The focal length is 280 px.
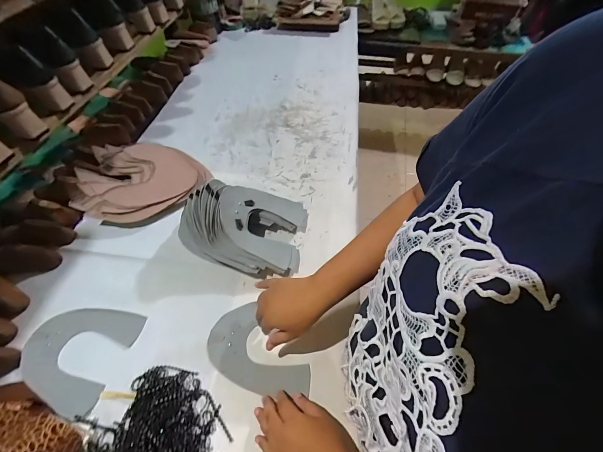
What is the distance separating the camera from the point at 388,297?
9.11 inches

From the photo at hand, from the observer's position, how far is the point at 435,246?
0.647ft

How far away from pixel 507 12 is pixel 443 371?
198.7 cm

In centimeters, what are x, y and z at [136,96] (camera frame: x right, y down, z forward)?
(-45.6, -35.9, 78.8)

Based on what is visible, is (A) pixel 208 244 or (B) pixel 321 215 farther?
(B) pixel 321 215

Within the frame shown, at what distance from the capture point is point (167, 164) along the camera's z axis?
0.623 meters

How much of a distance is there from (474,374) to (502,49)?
1846 millimetres

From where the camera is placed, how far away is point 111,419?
39.5cm

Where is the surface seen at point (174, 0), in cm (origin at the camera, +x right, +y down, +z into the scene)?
(-44.8, -79.5, 100.2)

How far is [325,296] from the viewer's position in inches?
14.82

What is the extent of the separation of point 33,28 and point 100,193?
0.359m

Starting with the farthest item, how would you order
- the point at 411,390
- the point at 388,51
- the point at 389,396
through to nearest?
the point at 388,51 → the point at 389,396 → the point at 411,390

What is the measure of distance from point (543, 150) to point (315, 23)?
4.125 ft

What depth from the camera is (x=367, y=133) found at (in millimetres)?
1961

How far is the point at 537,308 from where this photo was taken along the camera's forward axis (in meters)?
0.140

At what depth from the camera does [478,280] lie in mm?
168

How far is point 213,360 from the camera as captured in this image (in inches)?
17.29

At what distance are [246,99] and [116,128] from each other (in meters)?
0.478

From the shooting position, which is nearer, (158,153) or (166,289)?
(166,289)

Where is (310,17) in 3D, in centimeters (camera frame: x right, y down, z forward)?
(3.6, -83.7, 113.9)

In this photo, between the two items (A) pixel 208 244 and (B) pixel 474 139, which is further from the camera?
(A) pixel 208 244

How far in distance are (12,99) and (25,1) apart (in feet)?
0.627

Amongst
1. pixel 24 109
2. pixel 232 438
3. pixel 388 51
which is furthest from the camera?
pixel 388 51
